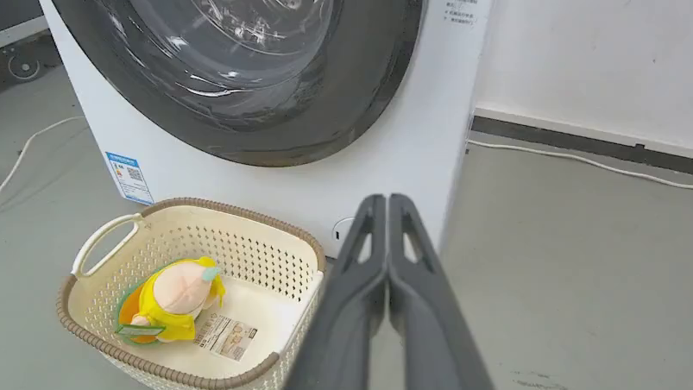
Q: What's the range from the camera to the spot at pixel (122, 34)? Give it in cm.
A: 54.7 cm.
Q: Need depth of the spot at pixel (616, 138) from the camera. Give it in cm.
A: 92.8 cm.
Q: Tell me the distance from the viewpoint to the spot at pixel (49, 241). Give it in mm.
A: 800 mm.
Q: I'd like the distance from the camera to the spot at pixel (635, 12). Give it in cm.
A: 77.1 cm.
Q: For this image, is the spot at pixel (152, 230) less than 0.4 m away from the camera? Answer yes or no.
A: No.
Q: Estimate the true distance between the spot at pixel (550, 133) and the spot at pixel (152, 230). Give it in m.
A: 0.871 m.
